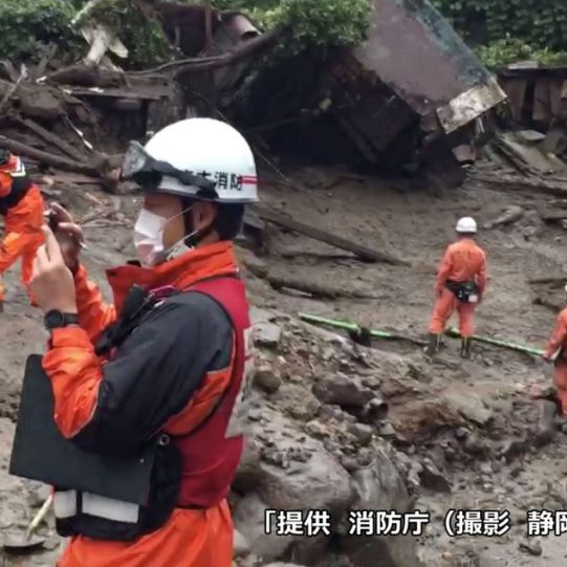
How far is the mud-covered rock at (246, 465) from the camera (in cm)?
714.8
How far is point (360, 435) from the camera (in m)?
8.812
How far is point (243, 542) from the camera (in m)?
6.473
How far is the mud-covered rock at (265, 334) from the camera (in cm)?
993.8
